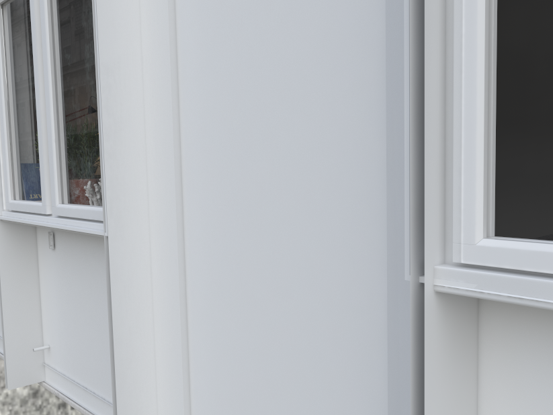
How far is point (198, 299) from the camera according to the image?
1807 millimetres

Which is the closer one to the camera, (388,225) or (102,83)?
(388,225)

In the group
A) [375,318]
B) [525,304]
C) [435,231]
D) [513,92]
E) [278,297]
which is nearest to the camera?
[525,304]

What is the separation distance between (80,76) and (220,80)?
0.66m

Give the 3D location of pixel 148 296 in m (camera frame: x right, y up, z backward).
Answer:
(-0.42, -0.29, -1.95)

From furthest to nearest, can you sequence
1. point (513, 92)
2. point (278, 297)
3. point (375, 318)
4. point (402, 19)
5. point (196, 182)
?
1. point (513, 92)
2. point (196, 182)
3. point (278, 297)
4. point (375, 318)
5. point (402, 19)

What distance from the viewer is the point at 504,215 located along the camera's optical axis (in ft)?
19.8

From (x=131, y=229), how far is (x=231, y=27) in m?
0.71

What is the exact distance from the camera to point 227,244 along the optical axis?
5.52 feet

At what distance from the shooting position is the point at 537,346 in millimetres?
1041

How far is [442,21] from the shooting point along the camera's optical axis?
39.3 inches

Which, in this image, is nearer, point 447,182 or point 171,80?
point 447,182

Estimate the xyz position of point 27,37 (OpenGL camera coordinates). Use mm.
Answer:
(-985, 672, -2365)

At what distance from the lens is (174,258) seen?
6.04 ft

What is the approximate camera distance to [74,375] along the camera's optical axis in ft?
8.37

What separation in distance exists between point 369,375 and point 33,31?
5.91 feet

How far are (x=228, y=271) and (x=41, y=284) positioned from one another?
145 centimetres

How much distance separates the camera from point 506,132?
5.98m

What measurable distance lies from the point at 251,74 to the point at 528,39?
16.5 feet

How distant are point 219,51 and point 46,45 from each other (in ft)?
2.89

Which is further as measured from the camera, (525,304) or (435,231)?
(435,231)

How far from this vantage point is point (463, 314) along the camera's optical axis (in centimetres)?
108

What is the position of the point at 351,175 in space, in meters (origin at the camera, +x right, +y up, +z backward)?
(0.17, 0.07, -1.33)
